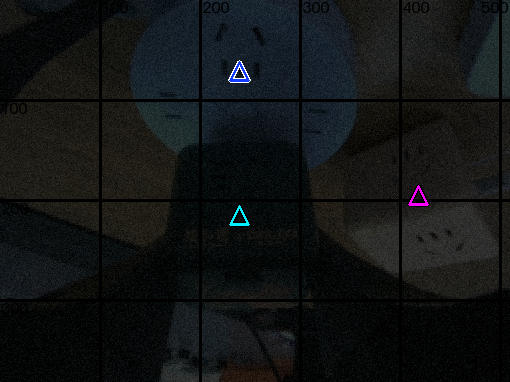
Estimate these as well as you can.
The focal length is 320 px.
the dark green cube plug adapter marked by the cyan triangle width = 54 mm
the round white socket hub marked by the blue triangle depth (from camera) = 126 mm
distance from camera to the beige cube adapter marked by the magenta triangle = 141 mm
